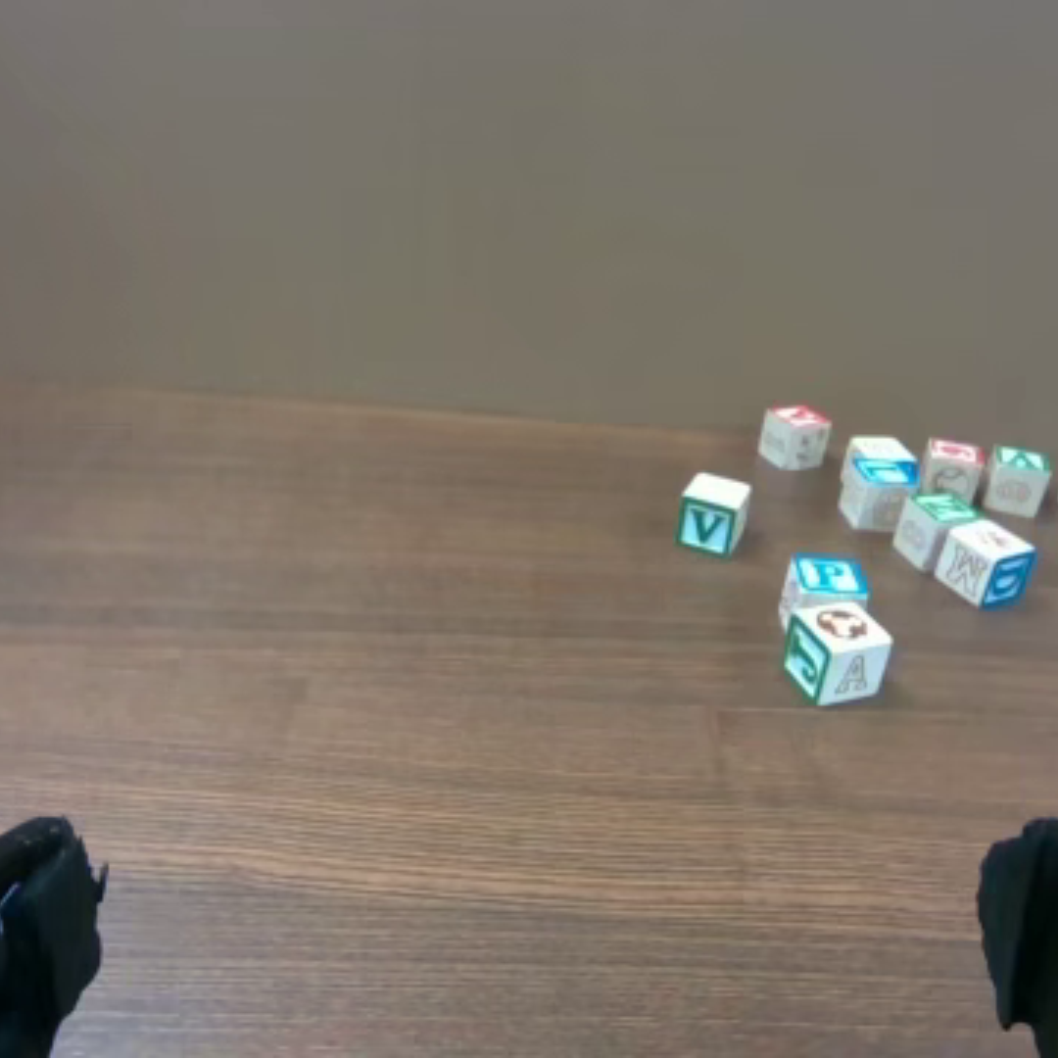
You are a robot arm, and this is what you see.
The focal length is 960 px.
A gripper closing on the pale cube @ [988, 559] needs an opening of about 44 millimeters.
The width across the arch-letter cube @ [839, 645] works out to 42 millimeters.
